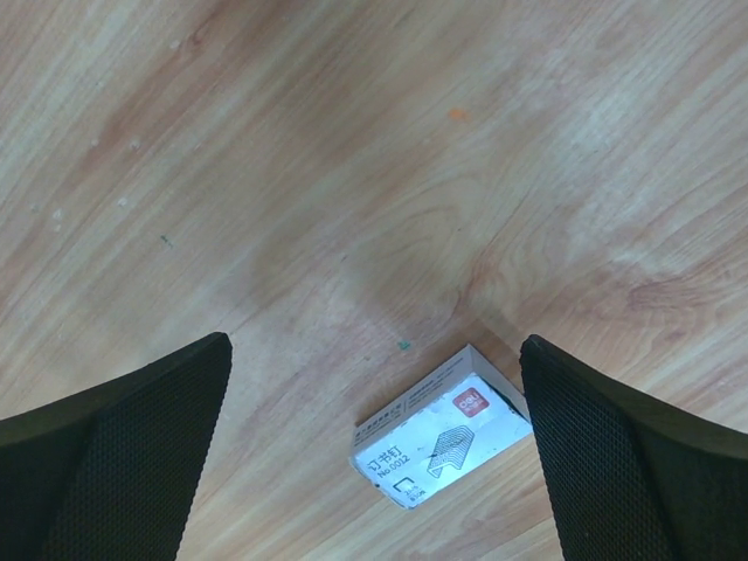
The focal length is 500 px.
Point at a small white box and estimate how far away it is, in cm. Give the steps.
Pixel: (455, 420)
Opposite edges: (372, 481), (508, 382)
Size in pixels = sqrt((508 - 372)**2 + (481 - 382)**2) = 168 px
True size ~ 5.7 cm
Depth = focal length * true size / size in pixels = 500 * 5.7 / 168 = 17.0 cm
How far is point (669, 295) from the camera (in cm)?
15.2
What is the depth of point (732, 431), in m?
0.081
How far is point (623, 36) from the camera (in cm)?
12.5
